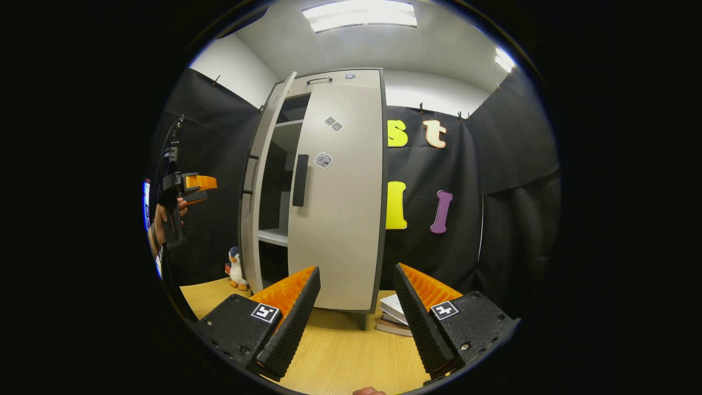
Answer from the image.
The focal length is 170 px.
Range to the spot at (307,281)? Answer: 12.1 centimeters.
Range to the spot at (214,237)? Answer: 65.7 centimeters.
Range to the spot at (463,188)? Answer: 85.1 centimeters.
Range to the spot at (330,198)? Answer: 40.3 centimeters.
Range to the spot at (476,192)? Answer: 83.3 centimeters.
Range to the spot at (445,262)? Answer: 87.6 centimeters.
